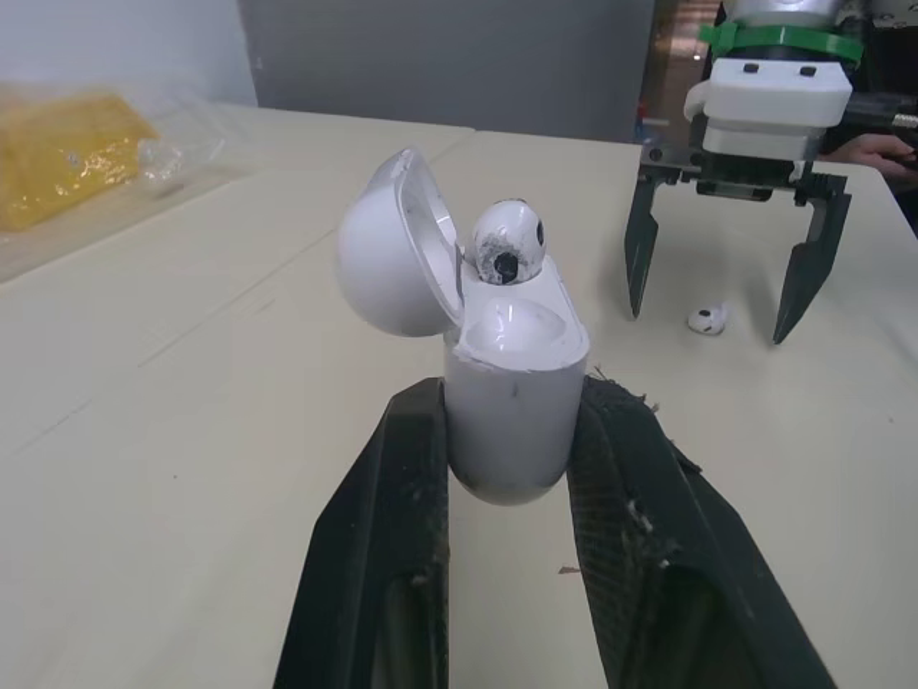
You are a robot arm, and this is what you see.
Q1. I'm about to grab the earbud near <508, 228>. How wide is it?
A1. 0.4 inches

Q2. What is the distance between the earbud near <508, 228> and the lid near <399, 259>, measured point to point?
A2. 0.8 inches

Q3. Give me the range from the camera to the earbud near <508, 228>.
A3. 3.2 inches

